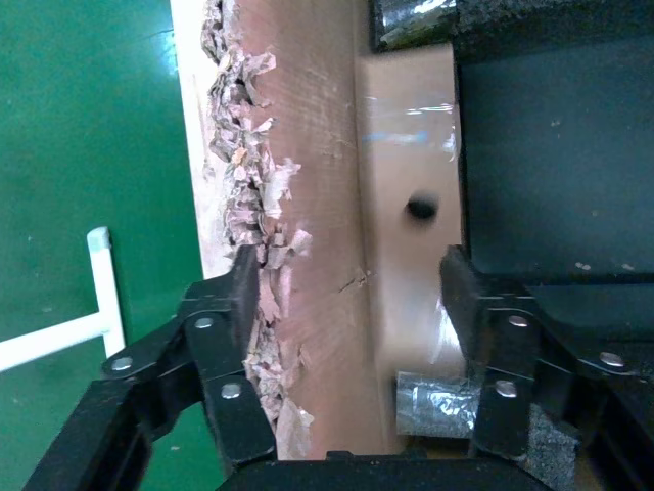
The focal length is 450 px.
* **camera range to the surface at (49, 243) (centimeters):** 46
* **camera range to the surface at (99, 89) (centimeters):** 40
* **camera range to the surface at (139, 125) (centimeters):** 39
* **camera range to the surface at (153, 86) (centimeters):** 38
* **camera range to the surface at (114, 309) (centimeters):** 44
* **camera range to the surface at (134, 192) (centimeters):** 41
